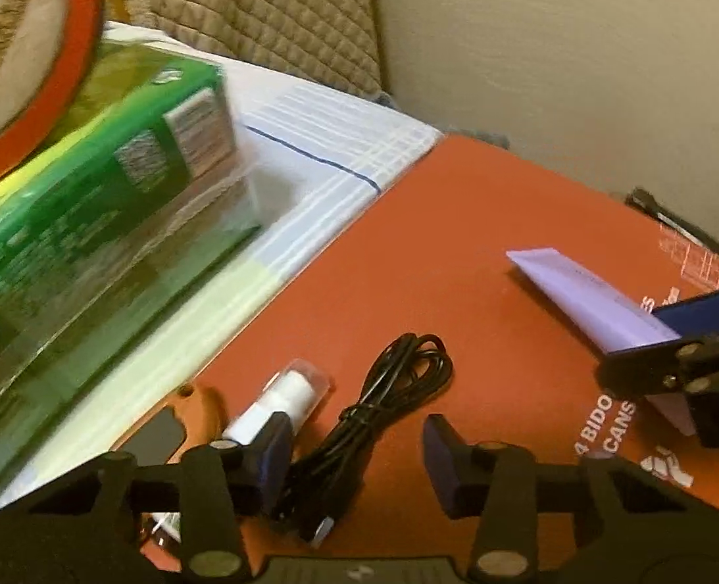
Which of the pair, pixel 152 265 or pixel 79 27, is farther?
pixel 152 265

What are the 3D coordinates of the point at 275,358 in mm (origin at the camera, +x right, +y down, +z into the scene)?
(-36, 28, 207)

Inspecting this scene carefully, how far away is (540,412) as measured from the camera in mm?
181

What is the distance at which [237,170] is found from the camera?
0.209 metres

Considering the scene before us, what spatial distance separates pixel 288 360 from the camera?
206 millimetres

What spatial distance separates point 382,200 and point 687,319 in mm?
164

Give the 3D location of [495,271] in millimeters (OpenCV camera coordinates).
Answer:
(64, -10, 226)

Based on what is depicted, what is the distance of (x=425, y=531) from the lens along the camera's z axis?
0.158m

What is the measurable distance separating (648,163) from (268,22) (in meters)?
0.611

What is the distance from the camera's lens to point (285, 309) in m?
0.221

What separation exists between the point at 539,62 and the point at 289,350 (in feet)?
2.232

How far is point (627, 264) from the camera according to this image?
223mm

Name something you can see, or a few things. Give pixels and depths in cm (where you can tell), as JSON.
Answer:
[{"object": "lilac tube", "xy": [578, 291], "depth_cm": 18.6}, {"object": "black cable", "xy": [374, 412]}, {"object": "spray bottle", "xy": [286, 402]}, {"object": "red box", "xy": [441, 254], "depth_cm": 23.5}]

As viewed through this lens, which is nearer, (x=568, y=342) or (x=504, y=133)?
(x=568, y=342)

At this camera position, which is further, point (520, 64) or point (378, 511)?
point (520, 64)

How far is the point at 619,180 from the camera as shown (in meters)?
0.727

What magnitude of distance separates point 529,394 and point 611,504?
0.394 feet

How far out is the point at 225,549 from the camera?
0.063 metres
